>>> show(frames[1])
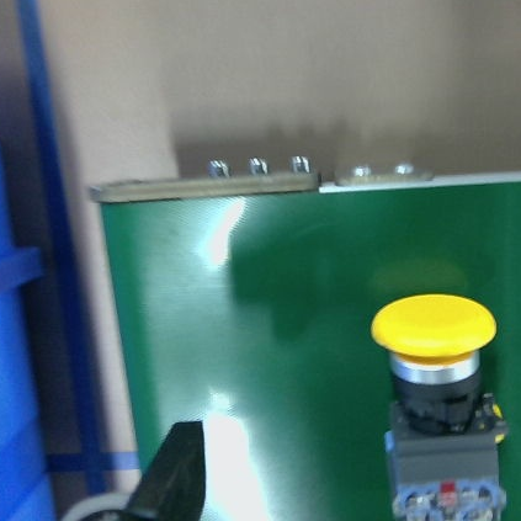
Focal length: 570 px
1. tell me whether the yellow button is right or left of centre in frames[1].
right
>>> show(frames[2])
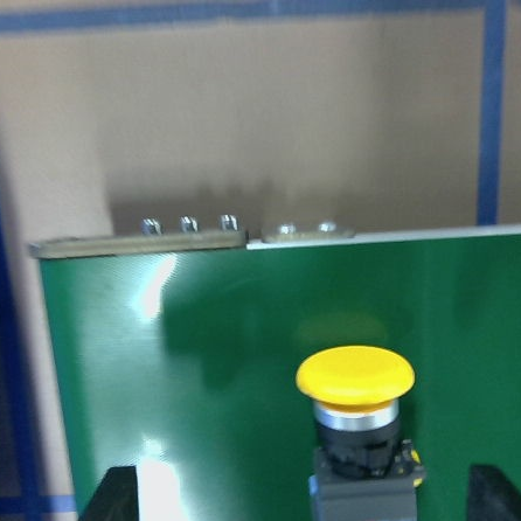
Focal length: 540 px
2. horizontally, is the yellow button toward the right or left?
right
